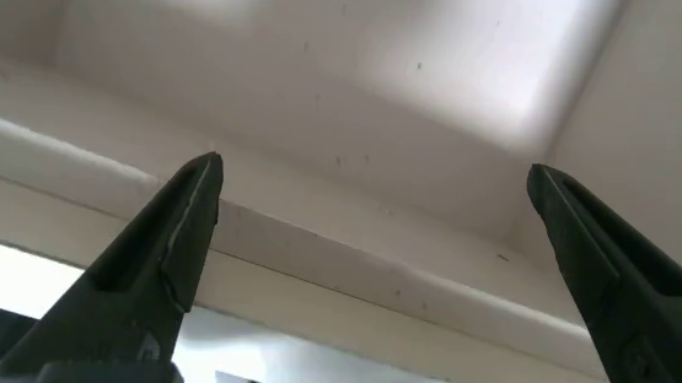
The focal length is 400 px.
For this image, determine the depth of the point at 149,85. No need to be exact. 10 inches
Check whether the distance from the camera to the point at 533,156 is below 21 inches. yes
Say the depth of the point at 439,181. No need to be exact. 11 inches
What's the camera's distance to the point at 341,144? No need to be exact. 11 inches
how far away is the point at 634,43 from the camera in this shot
No need to be exact. 9 inches
What's the distance from my viewpoint to the point at 403,69? No need to be exact. 10 inches
What distance is the point at 580,3 from the camera at? No need to be exact. 10 inches
